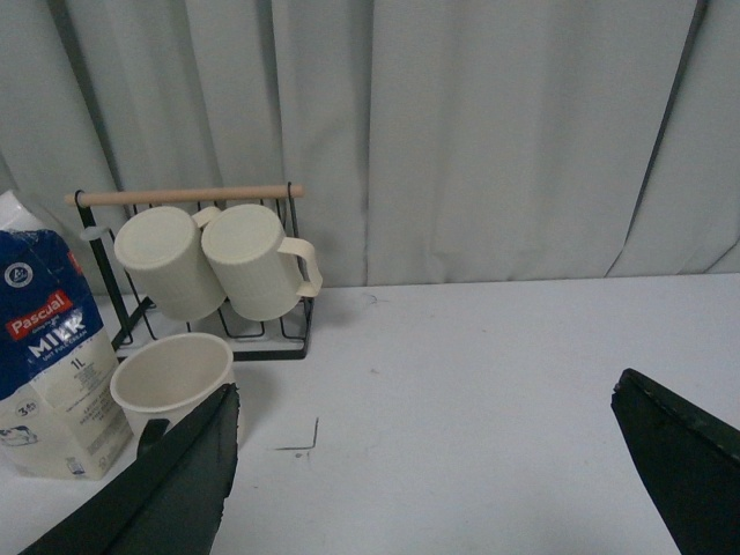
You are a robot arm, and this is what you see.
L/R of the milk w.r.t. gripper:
left
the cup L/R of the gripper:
left
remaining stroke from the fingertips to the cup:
24.7cm
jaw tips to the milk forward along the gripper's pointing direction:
18.2cm
